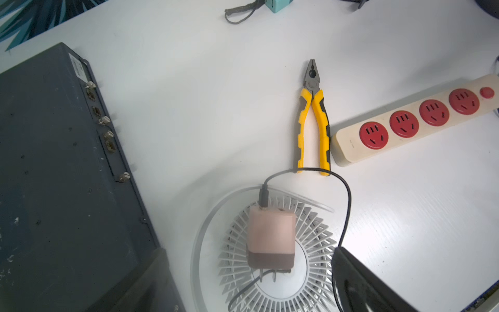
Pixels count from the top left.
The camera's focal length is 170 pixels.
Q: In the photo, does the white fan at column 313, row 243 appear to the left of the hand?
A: no
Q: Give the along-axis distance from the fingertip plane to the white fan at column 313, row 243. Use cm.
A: approx. 6.0 centimetres
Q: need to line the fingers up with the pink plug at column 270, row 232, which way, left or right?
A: right
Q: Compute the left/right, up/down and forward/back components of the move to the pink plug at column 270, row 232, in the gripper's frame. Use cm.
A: right 1.8 centimetres, then down 3.6 centimetres, then forward 4.4 centimetres
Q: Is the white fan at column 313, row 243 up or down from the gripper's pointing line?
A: down
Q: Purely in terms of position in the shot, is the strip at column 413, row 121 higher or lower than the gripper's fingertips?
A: higher
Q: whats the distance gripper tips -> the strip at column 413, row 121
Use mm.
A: approx. 280 millimetres
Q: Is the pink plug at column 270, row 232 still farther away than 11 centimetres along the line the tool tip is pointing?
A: no
